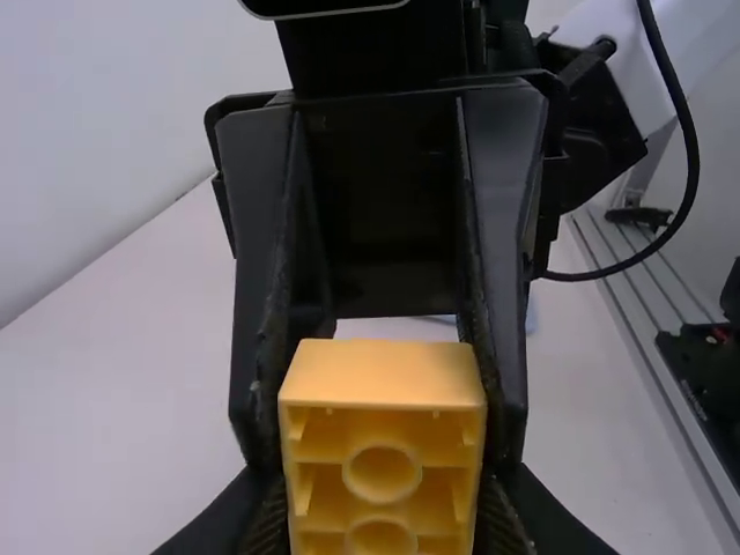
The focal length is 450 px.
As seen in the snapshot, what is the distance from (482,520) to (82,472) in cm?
37.1

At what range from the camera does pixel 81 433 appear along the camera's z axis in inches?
14.28

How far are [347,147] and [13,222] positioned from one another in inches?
20.17

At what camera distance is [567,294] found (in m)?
0.64

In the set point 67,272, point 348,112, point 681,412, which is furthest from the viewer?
point 67,272

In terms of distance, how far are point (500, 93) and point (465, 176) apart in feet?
0.10

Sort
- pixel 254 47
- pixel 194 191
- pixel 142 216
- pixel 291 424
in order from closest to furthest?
pixel 291 424, pixel 142 216, pixel 194 191, pixel 254 47

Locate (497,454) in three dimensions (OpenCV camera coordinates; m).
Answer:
(0.018, 0.026, 0.068)

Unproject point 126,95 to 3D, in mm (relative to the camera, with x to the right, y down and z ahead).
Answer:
(-339, -250, 598)

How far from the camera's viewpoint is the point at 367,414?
0.07 m

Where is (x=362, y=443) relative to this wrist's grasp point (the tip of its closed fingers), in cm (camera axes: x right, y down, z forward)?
(-0.3, -0.9, -2.3)

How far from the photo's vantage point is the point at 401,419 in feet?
0.23

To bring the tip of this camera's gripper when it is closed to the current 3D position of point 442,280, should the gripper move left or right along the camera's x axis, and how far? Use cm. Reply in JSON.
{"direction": "right", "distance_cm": 1.9}

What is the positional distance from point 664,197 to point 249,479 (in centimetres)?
99.6

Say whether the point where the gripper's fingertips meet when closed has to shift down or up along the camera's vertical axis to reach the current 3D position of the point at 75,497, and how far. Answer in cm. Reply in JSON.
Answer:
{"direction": "down", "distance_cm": 12.0}

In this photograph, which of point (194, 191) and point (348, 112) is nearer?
point (348, 112)

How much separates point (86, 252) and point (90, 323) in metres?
0.16

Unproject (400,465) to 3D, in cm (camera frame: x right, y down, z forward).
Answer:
(0.3, 3.1, 7.5)

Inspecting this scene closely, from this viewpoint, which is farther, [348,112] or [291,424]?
[348,112]

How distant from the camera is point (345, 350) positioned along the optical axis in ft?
0.26

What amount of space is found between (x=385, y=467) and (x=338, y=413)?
0.044ft

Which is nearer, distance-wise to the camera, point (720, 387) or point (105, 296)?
point (720, 387)

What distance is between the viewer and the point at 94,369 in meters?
0.42

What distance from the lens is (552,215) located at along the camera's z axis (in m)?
0.14

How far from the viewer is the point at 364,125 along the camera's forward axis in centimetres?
11.7

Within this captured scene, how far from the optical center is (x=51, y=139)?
1.628 feet

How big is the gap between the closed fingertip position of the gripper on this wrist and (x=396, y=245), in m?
0.06
